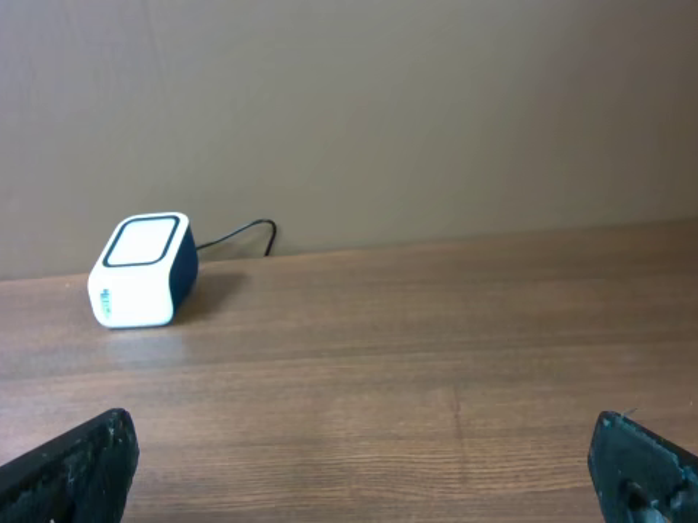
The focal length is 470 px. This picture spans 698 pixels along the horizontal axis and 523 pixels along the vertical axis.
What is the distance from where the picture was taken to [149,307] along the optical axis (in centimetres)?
49.5

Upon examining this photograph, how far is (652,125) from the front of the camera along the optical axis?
56.3cm

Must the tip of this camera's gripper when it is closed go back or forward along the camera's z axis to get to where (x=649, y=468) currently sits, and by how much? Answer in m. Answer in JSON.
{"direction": "back", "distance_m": 0.021}

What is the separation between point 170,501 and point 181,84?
0.452 m

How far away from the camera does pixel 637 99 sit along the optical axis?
0.550 metres

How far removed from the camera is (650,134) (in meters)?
0.567

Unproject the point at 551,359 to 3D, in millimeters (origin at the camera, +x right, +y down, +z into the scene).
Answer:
(170, 82, 389)

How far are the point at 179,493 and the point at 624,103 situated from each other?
0.610 metres

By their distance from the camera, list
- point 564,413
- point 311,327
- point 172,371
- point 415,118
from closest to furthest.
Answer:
point 564,413 < point 172,371 < point 311,327 < point 415,118

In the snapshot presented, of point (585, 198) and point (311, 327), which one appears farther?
point (585, 198)

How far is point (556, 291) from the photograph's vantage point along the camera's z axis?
19.13 inches

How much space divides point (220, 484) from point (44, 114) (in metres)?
0.509

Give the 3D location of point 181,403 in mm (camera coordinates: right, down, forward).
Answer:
(-138, 116, 391)

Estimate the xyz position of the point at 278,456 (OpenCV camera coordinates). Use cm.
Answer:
(-4.9, 13.6, 32.9)

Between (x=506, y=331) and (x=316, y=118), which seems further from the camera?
(x=316, y=118)

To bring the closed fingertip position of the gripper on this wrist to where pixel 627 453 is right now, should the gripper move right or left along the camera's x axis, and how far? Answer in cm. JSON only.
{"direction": "right", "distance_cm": 4.6}

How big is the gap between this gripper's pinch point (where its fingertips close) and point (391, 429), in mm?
262

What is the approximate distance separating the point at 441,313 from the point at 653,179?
1.178 feet

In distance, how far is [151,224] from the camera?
55.1cm

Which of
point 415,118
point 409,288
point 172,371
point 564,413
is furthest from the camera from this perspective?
point 415,118

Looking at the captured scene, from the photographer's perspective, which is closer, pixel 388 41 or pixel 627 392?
pixel 627 392

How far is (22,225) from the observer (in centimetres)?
64.3

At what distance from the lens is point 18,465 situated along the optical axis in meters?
0.069

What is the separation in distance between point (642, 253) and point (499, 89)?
0.256 meters

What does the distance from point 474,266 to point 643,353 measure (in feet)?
0.691

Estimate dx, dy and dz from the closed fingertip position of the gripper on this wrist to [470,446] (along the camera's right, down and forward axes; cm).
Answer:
(8.0, 9.2, 22.3)

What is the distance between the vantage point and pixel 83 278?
0.644 metres
